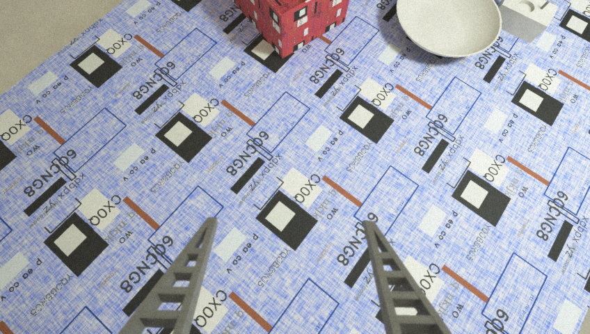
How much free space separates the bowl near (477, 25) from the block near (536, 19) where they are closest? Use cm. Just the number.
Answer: 0.5
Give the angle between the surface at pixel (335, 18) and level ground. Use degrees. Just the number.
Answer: 90
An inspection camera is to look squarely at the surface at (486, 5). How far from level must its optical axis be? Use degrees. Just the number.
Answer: 38
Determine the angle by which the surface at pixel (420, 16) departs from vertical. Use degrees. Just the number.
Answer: 90
